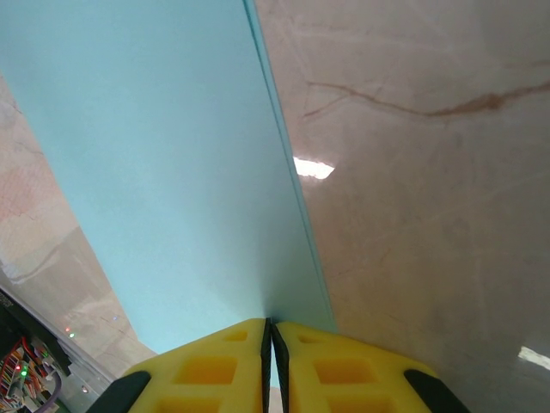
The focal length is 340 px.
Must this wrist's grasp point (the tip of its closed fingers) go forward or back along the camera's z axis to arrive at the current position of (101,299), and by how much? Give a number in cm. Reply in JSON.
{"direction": "forward", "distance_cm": 8.3}

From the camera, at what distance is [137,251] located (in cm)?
11.9

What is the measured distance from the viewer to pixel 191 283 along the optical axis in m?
0.11

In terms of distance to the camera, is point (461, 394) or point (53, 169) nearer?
point (461, 394)

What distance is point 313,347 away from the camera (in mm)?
72

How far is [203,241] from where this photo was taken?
91 millimetres

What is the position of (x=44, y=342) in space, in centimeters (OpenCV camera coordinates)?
(-23.1, 13.7, 34.1)

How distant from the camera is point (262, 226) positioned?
74 mm

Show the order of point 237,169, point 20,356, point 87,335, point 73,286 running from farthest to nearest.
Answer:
point 20,356 → point 87,335 → point 73,286 → point 237,169

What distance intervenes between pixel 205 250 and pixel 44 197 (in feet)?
0.32

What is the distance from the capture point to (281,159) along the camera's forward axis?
6.2 centimetres

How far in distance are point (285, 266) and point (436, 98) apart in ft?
0.15

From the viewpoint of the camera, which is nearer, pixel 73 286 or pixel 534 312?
pixel 534 312

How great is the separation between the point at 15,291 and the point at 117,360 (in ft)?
0.62

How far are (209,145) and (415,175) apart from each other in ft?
0.14

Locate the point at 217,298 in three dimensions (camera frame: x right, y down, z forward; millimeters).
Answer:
(-16, 27, 102)

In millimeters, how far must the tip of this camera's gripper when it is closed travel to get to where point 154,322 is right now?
75

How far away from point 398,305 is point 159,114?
2.51 inches

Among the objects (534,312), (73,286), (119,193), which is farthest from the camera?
(73,286)

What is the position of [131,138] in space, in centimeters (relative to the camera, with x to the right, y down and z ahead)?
(-3.6, -1.8, 8.6)

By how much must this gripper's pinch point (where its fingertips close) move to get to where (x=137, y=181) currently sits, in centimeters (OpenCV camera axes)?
(-3.9, -4.2, 0.2)

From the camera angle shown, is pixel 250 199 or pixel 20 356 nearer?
pixel 250 199

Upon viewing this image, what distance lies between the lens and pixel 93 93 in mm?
85

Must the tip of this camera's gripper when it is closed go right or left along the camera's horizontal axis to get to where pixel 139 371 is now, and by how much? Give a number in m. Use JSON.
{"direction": "left", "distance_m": 0.026}

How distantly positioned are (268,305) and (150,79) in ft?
0.20

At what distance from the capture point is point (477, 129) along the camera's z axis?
42 millimetres

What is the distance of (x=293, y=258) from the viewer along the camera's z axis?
74 millimetres
